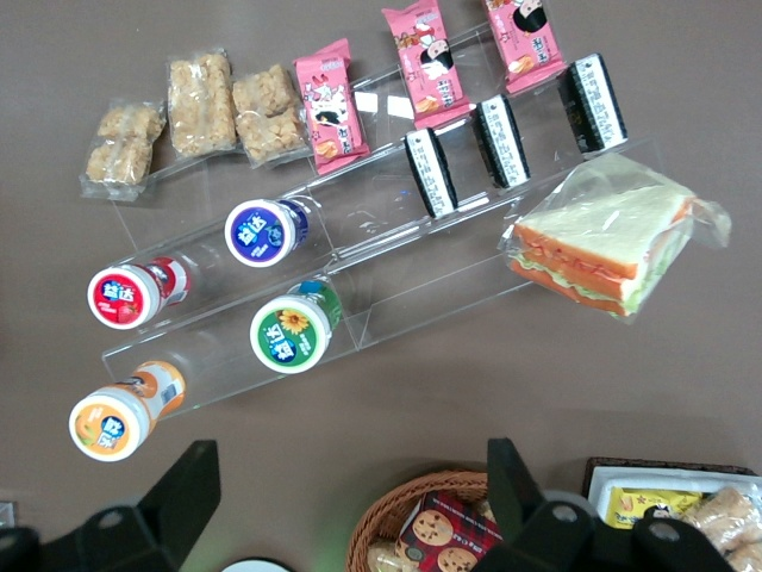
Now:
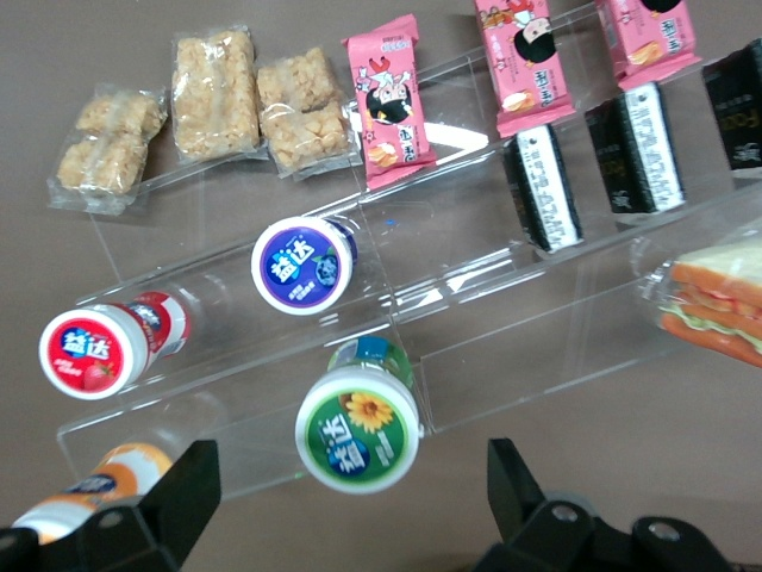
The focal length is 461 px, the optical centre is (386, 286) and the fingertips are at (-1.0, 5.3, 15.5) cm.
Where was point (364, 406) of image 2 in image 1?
[290, 318]
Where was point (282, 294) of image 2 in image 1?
[247, 253]
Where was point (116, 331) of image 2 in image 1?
[137, 283]
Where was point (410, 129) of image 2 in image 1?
[346, 128]
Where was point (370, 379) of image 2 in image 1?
[294, 301]
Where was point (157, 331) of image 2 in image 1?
[166, 284]
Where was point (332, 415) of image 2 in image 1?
[271, 324]
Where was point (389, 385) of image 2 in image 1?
[306, 305]
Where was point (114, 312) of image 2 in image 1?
[136, 270]
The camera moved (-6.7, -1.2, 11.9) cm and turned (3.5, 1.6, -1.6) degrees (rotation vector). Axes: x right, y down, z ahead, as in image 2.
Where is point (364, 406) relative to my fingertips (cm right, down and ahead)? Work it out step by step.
In image 1: (290, 318)
Lens distortion: small
With the camera's turn undone = (290, 318) rotated by (-3.5, -1.6, 1.6) degrees = (275, 344)
Disparity in x = 275 - 364 = -89 px
Pixels from centre = 275 - 386 = -111 px
Depth = (focal length * move right - pixels from centre * move ahead) / disparity = (461 * (-6.7) - (-111) * 11.9) / (-89) = (-3088.7 - (-1320.9)) / (-89) = -1767.8 / (-89) = 19.9 cm
Right of the camera = (x - centre x) * depth / focal length = (364 - 386) * 19.9 / 461 = -0.9 cm
Down from the camera = (y - centre y) * depth / focal length = (406 - 286) * 19.9 / 461 = 5.2 cm
From the fingertips = (right, down, depth) - fingertips = (-0.9, 5.2, 19.9) - (-1.0, 5.3, 15.5) = (0.1, -0.1, 4.4) cm
If I closed now, would that point be between the fingertips? no
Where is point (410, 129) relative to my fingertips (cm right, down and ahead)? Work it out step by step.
In image 1: (346, 128)
Lens distortion: small
With the camera's turn undone = (346, 128) rotated by (-3.5, -1.6, 1.6) degrees = (338, 157)
Disparity in x = 338 - 410 = -72 px
Pixels from centre = 338 - 386 = -48 px
Depth = (focal length * move right - pixels from centre * move ahead) / disparity = (461 * (-6.7) - (-48) * 11.9) / (-72) = (-3088.7 - (-571.2)) / (-72) = -2517.5 / (-72) = 35.0 cm
Right of the camera = (x - centre x) * depth / focal length = (410 - 386) * 35.0 / 461 = 1.8 cm
Down from the camera = (y - centre y) * depth / focal length = (129 - 286) * 35.0 / 461 = -11.9 cm
From the fingertips = (right, down, depth) - fingertips = (1.8, -11.9, 35.0) - (-1.0, 5.3, 15.5) = (2.8, -17.2, 19.5) cm
If I closed now, would that point be between the fingertips? no
